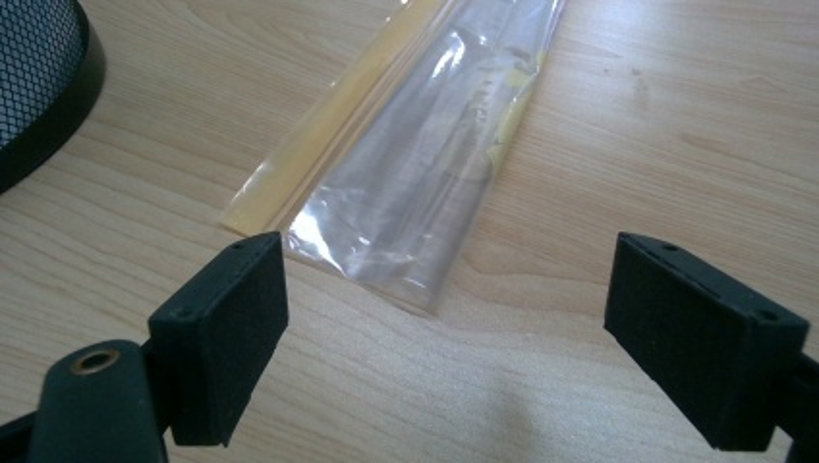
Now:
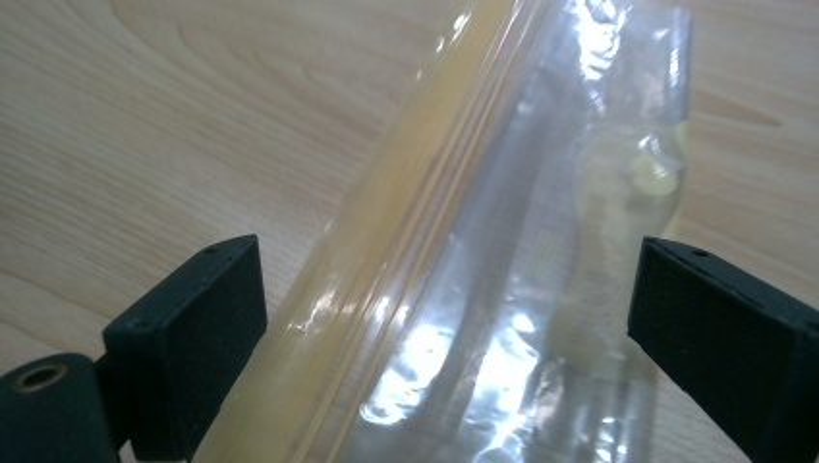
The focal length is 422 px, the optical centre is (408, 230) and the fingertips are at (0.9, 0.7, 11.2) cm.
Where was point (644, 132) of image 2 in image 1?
[517, 58]
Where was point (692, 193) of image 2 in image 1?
[540, 91]
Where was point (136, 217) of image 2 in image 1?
[201, 107]
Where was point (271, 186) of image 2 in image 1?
[280, 91]
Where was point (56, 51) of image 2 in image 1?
[155, 28]
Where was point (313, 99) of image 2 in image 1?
[309, 49]
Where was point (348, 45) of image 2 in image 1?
[333, 20]
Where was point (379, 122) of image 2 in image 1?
[349, 60]
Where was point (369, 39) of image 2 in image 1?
[347, 16]
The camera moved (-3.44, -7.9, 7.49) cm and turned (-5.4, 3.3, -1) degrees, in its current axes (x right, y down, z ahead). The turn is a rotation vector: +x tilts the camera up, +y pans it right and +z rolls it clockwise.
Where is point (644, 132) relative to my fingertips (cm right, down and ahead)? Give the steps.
In image 1: (517, 58)
Lens distortion: small
Without the rotation = (517, 58) rotated by (5.4, -3.3, 1) degrees = (499, 14)
Shift in x = 499 - 644 = -145 px
Pixels from centre = 499 - 408 = 91 px
Depth = (focal length × move right - pixels from centre × move ahead) / shift = (422 × (-3.44) - 91 × 7.49) / (-145) = (-1451.68 - 681.59) / (-145) = -2133.27 / (-145) = 14.7 cm
Right of the camera = (x - centre x) × depth / focal length = (644 - 408) × 14.7 / 422 = 8.2 cm
Down from the camera = (y - centre y) × depth / focal length = (132 - 230) × 14.7 / 422 = -3.4 cm
From the fingertips = (right, down, depth) - fingertips = (8.2, -3.4, 14.7) - (0.9, 0.7, 11.2) = (7.3, -4.1, 3.5) cm
Between the fingers? no
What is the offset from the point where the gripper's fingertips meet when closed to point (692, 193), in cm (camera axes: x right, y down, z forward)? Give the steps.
In image 1: (540, 91)
Lens distortion: small
Without the rotation = (540, 91) rotated by (5.4, -3.3, 1) degrees = (521, 50)
Shift in x = 521 - 692 = -171 px
Pixels from centre = 521 - 408 = 113 px
Depth = (focal length × move right - pixels from centre × move ahead) / shift = (422 × (-3.44) - 113 × 7.49) / (-171) = (-1451.68 - 846.37) / (-171) = -2298.05 / (-171) = 13.4 cm
Right of the camera = (x - centre x) × depth / focal length = (692 - 408) × 13.4 / 422 = 9.0 cm
Down from the camera = (y - centre y) × depth / focal length = (193 - 230) × 13.4 / 422 = -1.2 cm
From the fingertips = (right, down, depth) - fingertips = (9.0, -1.2, 13.4) - (0.9, 0.7, 11.2) = (8.1, -1.9, 2.2) cm
Between the fingers? no
